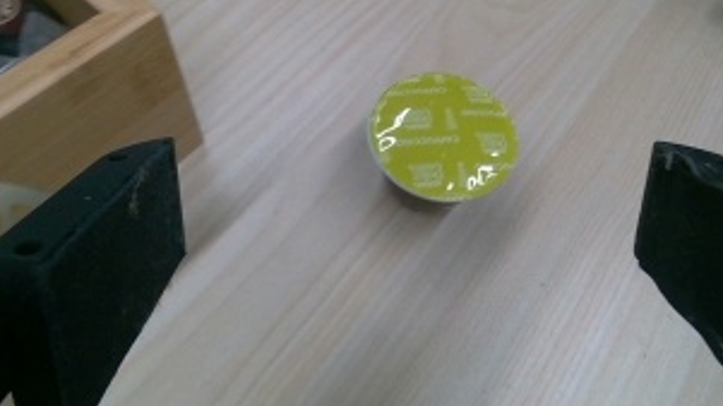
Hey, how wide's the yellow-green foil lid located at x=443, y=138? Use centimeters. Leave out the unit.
5.4
